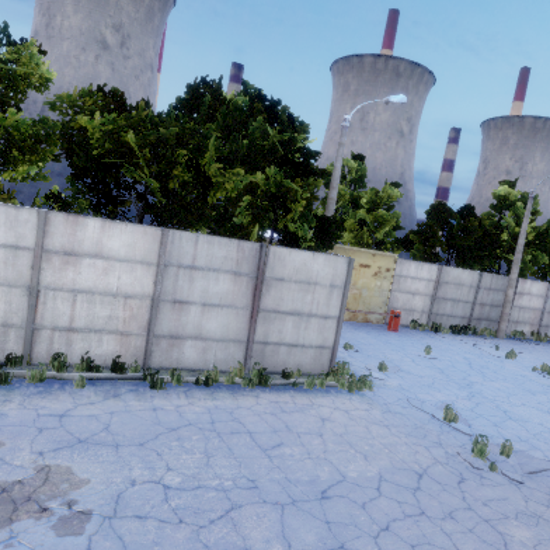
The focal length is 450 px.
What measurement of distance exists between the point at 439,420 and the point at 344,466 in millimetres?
4257

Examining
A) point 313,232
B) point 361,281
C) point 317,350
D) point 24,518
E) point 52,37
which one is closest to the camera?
point 24,518

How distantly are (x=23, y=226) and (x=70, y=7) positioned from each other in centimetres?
8265

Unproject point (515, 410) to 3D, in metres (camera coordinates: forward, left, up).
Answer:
(13.49, -7.46, -4.19)

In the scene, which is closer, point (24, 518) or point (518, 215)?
point (24, 518)

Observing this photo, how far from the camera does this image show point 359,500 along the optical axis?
7507 mm

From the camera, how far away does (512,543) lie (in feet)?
22.7

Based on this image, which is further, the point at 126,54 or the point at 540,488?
the point at 126,54

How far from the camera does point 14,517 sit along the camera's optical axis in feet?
19.7

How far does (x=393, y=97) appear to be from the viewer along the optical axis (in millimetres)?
17628

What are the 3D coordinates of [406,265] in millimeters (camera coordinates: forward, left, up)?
(24466, -7309, 476)

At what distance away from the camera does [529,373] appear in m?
18.6

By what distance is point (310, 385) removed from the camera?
40.9 ft

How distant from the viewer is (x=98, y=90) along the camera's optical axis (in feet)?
49.7

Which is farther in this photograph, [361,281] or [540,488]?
[361,281]

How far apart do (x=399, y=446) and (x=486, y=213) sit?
25946mm

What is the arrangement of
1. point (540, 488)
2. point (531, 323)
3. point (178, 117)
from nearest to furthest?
point (540, 488) → point (178, 117) → point (531, 323)

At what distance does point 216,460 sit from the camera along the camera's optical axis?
8.07 meters

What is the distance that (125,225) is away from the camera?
1130 centimetres

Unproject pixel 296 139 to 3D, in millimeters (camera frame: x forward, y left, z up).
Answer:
(14320, -735, 4302)

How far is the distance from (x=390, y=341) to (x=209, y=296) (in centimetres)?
1104

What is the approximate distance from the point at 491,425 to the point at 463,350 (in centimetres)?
996

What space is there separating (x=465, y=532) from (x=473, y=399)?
25.0ft
